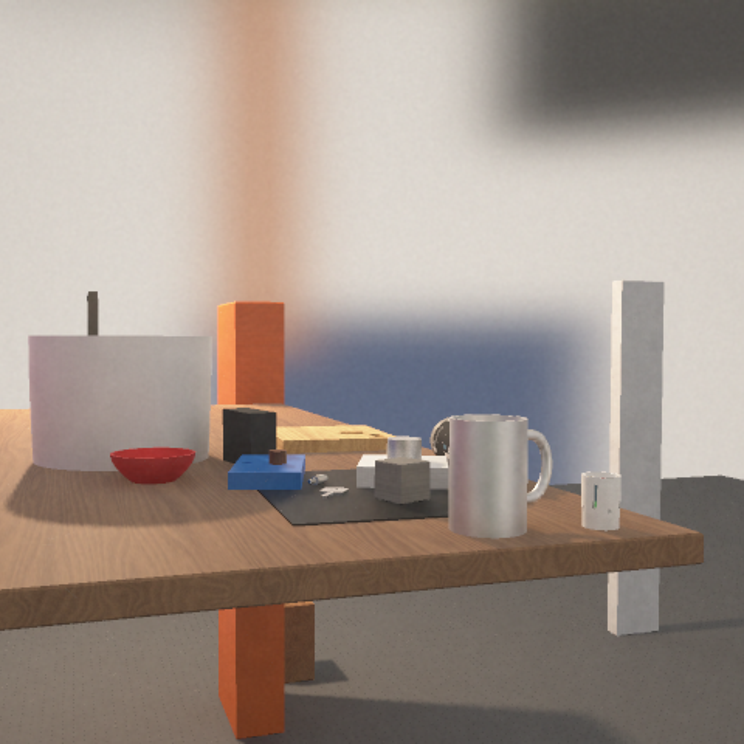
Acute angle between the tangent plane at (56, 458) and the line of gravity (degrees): 3
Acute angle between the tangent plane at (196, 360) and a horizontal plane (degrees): 89
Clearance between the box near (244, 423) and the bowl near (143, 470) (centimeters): 9.0
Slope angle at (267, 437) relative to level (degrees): 90
